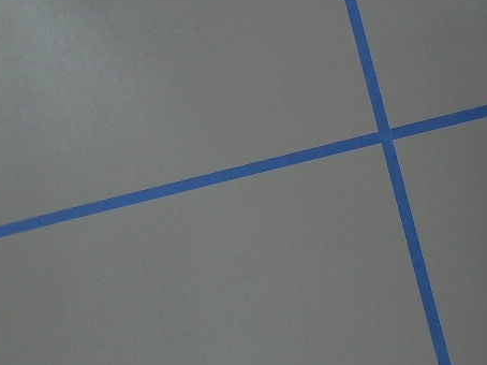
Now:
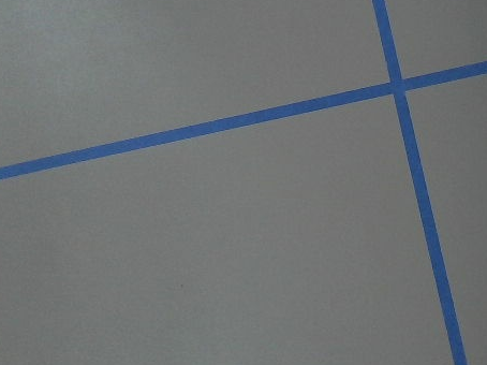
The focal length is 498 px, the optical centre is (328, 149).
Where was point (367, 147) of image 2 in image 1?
[358, 194]
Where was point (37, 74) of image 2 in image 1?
[43, 133]
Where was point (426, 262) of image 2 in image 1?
[418, 304]
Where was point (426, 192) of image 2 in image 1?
[416, 236]
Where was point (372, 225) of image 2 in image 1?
[365, 270]
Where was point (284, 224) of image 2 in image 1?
[281, 271]
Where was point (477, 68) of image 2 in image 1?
[461, 116]
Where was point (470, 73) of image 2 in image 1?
[454, 121]
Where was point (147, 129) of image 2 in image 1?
[149, 182]
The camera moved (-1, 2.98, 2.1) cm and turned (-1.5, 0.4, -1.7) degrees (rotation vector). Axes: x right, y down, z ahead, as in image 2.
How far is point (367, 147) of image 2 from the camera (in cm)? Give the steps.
In image 1: (358, 194)
Lens distortion: small
Corrected for the turn = (358, 194) rotated by (1.5, -0.4, 1.7) degrees = (353, 182)
Shift in y = 182 - 147 = 35 px
Pixels from centre = 182 - 149 = 33 px
Depth = (focal length · move down - pixels from centre · move ahead) / shift = (498 · 2.98 - 33 · 2.1) / 35 = (1484.04 - 69.3) / 35 = 1414.74 / 35 = 40.4 cm
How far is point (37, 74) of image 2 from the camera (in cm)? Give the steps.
In image 1: (43, 133)
Lens distortion: small
Corrected for the turn = (43, 133) rotated by (1.5, -0.4, 1.7) degrees = (39, 111)
Shift in y = 111 - 74 = 37 px
Pixels from centre = 111 - 149 = -38 px
Depth = (focal length · move down - pixels from centre · move ahead) / shift = (498 · 2.98 - (-38) · 2.1) / 37 = (1484.04 - (-79.8)) / 37 = 1563.84 / 37 = 42.3 cm
